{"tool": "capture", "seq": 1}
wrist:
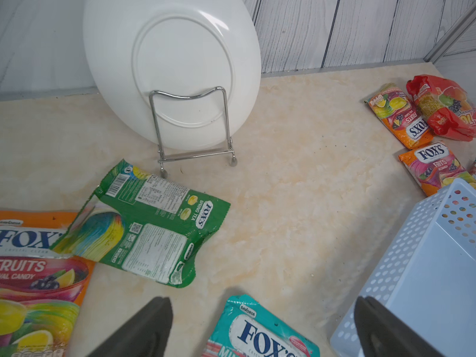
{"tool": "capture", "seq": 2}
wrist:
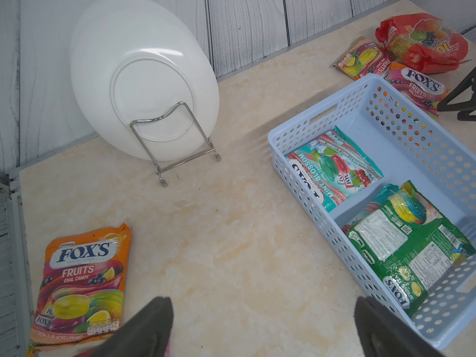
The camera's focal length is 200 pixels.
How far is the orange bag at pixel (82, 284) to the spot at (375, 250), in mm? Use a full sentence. The vector from the orange bag at pixel (82, 284) to the spot at (375, 250) has a length of 436 mm.
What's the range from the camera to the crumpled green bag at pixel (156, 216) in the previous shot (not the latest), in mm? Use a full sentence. The z-distance from the camera to the crumpled green bag at pixel (156, 216) in the previous shot (not the latest) is 281 mm.
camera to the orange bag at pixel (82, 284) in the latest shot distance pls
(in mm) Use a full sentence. Seen from the camera, the orange bag at pixel (82, 284) in the latest shot lies at a depth of 316 mm.
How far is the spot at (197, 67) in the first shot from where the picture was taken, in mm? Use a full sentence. The spot at (197, 67) in the first shot has a depth from the camera of 240 mm.
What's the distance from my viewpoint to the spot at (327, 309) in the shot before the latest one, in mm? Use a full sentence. The camera is separated from the spot at (327, 309) in the shot before the latest one by 265 mm.
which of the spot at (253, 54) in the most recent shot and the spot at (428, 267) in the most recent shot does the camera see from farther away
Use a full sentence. Comparing how far the spot at (253, 54) in the most recent shot and the spot at (428, 267) in the most recent shot are from the camera, the farther is the spot at (253, 54) in the most recent shot.
